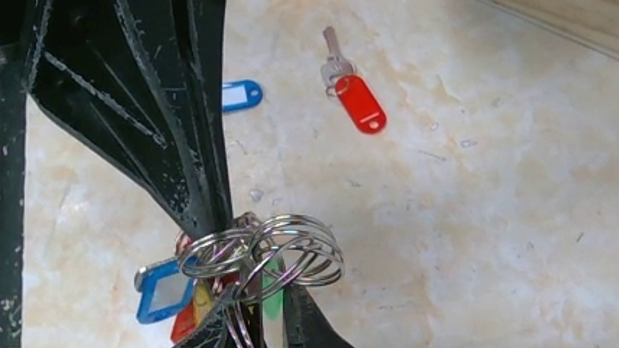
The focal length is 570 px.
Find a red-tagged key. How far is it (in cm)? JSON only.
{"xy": [352, 91], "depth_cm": 39.8}
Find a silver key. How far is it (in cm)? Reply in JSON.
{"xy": [336, 67], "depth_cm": 40.8}
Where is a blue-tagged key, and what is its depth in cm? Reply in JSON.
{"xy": [244, 93], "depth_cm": 40.7}
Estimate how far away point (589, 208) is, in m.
0.354
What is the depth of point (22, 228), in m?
0.402
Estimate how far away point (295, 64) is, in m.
0.415
